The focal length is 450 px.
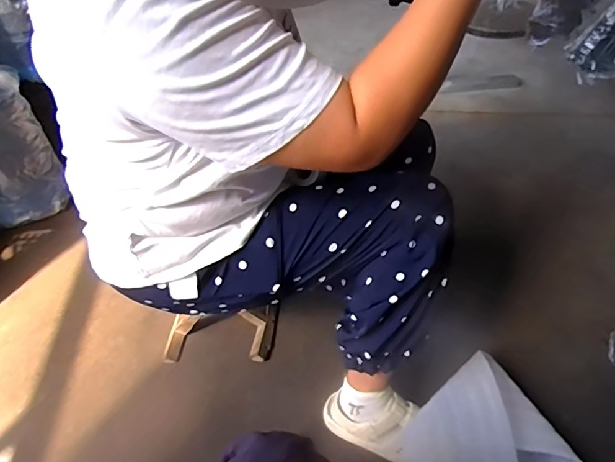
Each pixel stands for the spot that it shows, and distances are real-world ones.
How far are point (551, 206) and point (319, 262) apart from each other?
85.9cm

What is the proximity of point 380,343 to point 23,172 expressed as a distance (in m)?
1.120

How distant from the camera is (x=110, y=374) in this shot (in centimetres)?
98.7

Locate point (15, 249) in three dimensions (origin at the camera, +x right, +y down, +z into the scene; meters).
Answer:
(-0.840, 0.053, 1.281)

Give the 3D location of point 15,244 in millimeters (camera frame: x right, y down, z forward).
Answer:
(-845, 41, 1289)

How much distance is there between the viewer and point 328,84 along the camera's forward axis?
0.442 m

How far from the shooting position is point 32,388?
0.965 metres

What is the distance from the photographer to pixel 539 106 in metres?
1.567

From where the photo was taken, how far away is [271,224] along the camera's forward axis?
0.634m

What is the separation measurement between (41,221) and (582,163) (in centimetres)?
161.4

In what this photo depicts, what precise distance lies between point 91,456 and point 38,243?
2.273 ft

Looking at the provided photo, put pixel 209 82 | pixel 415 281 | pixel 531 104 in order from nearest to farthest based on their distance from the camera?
1. pixel 209 82
2. pixel 415 281
3. pixel 531 104

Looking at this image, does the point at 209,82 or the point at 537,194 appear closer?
the point at 209,82

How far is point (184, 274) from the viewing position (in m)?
0.631

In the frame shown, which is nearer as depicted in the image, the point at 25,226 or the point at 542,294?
the point at 542,294

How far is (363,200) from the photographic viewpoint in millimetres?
641

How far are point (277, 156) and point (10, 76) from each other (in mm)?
1133

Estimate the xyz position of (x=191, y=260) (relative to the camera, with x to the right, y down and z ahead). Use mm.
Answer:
(-162, 41, 624)

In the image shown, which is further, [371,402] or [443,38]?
[371,402]

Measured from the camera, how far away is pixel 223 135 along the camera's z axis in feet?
1.443

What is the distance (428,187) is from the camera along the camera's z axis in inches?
25.44

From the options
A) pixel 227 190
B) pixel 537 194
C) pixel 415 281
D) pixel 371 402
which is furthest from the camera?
pixel 537 194

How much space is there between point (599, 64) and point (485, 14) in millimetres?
1579
